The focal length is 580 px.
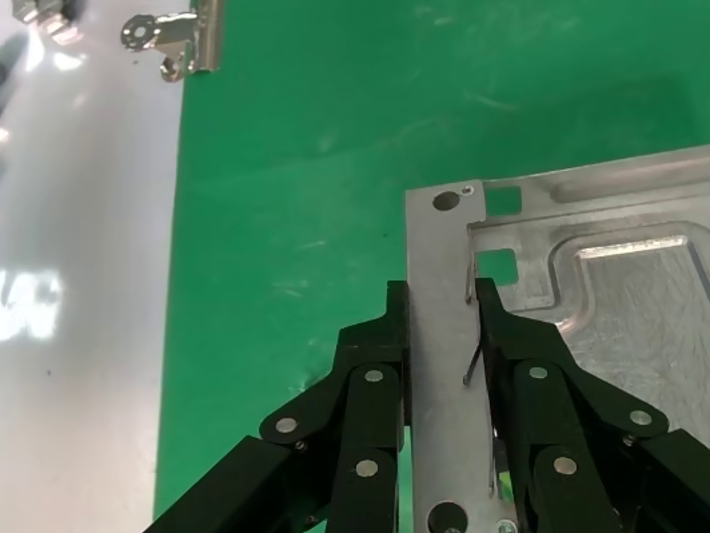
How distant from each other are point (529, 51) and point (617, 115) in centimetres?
5.3

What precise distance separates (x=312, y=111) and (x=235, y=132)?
4.5 cm

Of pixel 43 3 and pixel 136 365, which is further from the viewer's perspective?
pixel 43 3

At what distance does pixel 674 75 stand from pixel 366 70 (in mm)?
141

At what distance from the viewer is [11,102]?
607 millimetres

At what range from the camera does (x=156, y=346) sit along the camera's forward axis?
0.44m

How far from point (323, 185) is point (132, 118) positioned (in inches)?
12.55

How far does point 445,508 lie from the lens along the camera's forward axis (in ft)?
0.40

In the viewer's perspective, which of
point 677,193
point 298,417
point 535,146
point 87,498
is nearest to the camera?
point 298,417

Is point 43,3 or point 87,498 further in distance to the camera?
point 43,3

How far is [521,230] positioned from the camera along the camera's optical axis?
0.657 feet

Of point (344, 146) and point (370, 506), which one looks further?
point (344, 146)

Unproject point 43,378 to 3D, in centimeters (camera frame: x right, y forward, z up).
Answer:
(-24.4, 47.2, -8.9)

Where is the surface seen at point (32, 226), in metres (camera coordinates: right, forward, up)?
(-0.282, 0.534, 0.035)

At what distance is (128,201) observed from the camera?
496 millimetres

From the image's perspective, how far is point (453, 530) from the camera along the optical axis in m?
0.12

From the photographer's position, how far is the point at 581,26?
254mm

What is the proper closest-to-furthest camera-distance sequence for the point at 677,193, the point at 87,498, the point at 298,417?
the point at 298,417 → the point at 677,193 → the point at 87,498

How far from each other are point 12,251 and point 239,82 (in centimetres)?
32.8

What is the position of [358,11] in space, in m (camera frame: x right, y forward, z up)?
(0.003, 0.308, 0.133)

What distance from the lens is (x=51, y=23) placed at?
0.61m

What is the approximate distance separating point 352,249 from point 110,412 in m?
0.27

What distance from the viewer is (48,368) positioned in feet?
1.55
